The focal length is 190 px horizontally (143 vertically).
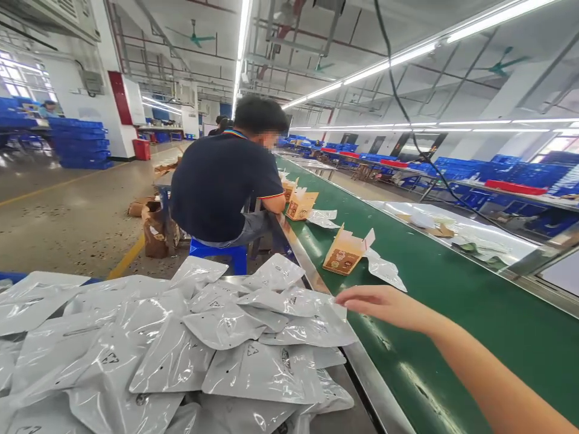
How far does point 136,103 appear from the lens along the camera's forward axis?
3.602m

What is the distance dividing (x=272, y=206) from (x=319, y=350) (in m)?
0.639

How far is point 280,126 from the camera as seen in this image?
761mm

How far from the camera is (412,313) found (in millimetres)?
253

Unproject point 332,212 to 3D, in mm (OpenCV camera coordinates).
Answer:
(187, -24, 872)

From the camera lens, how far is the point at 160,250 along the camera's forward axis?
1352mm

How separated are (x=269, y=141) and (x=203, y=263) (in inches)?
25.52

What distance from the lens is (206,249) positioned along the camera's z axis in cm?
92.8

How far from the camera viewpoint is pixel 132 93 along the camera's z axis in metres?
3.256

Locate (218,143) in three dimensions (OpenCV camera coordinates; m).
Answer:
(-0.269, -0.371, 0.708)

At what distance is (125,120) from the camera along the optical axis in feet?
12.528

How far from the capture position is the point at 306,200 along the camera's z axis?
2.483ft

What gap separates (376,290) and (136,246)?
1.905 m

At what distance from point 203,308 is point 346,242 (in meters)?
0.360

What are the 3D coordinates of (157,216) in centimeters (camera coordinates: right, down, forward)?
(-88.2, -0.7, 120.8)

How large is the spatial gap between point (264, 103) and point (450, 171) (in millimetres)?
5923

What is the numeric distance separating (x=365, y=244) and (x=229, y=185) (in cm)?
57.5

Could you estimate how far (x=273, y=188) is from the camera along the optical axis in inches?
31.77
